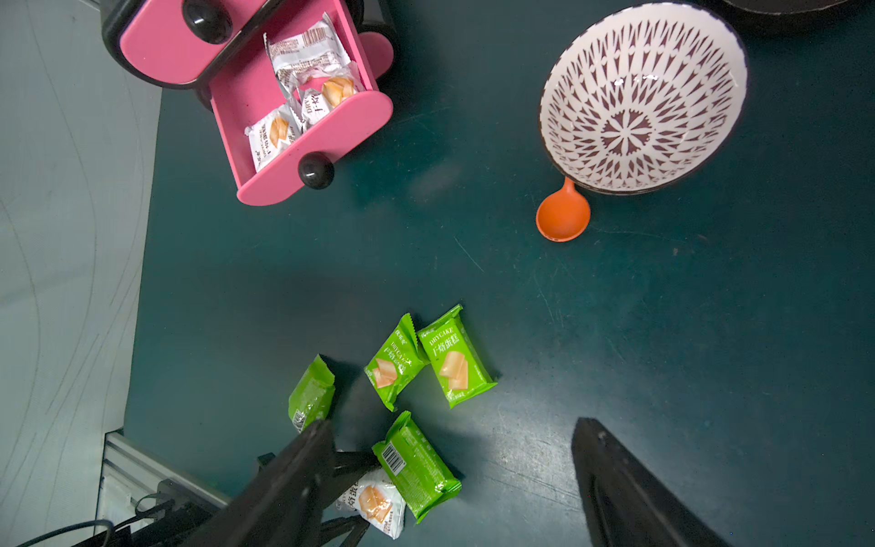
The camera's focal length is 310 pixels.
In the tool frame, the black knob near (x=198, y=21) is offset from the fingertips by 19 centimetres left, 14 centimetres up and 22 centimetres forward.
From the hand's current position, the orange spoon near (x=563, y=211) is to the right.
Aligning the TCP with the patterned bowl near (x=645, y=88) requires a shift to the right.
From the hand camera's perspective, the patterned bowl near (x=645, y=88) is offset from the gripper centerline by 10 centimetres up.
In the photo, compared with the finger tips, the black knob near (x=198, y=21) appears higher.
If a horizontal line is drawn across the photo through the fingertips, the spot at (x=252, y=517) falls below it.
